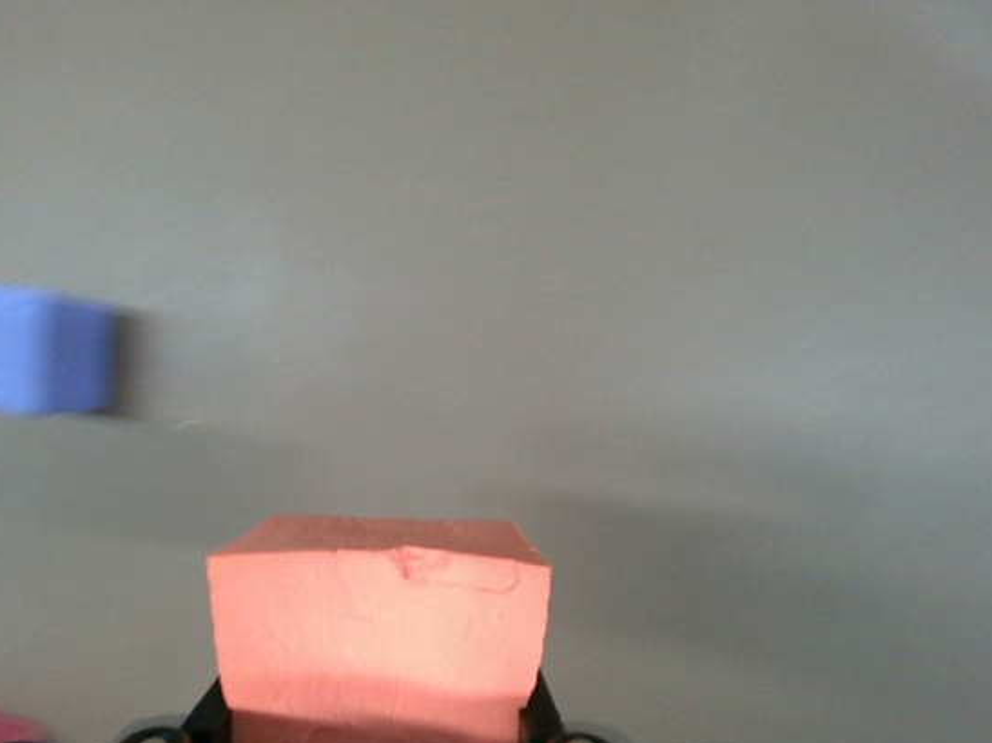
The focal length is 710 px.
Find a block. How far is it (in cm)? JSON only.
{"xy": [378, 626], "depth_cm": 12.7}
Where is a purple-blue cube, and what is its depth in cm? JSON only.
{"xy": [19, 350], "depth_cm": 33.1}
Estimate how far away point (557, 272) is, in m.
0.36
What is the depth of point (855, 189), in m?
0.35
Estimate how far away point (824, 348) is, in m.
0.36
